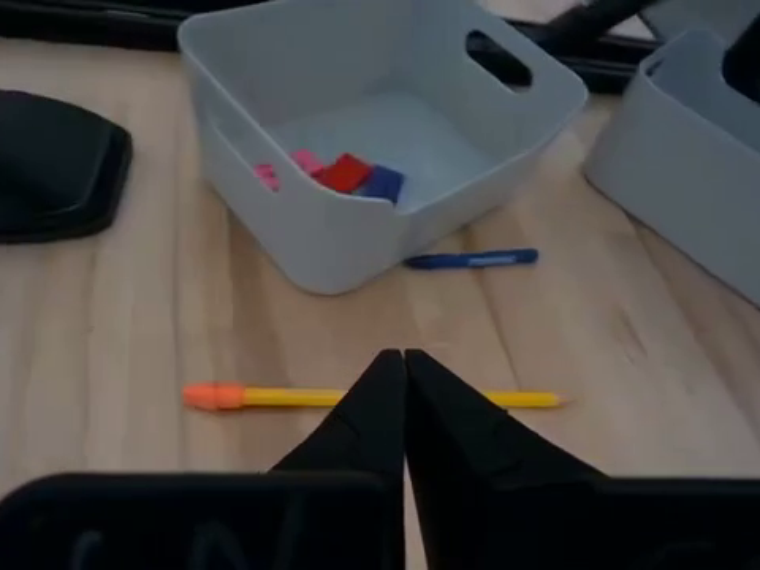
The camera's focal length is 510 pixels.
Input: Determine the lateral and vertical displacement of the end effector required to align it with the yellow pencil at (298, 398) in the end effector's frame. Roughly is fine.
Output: left 4 centimetres and down 7 centimetres
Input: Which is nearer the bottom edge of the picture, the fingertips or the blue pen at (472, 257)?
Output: the fingertips
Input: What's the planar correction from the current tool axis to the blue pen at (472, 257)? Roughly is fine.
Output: right 5 centimetres and down 3 centimetres
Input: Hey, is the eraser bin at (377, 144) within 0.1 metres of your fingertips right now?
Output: no
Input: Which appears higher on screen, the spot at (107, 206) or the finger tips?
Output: the spot at (107, 206)
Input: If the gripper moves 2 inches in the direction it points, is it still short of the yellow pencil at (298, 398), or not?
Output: yes
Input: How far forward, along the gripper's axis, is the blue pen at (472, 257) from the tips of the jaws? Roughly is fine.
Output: 19 centimetres
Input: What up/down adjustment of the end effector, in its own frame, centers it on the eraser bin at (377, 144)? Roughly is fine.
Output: up 3 centimetres
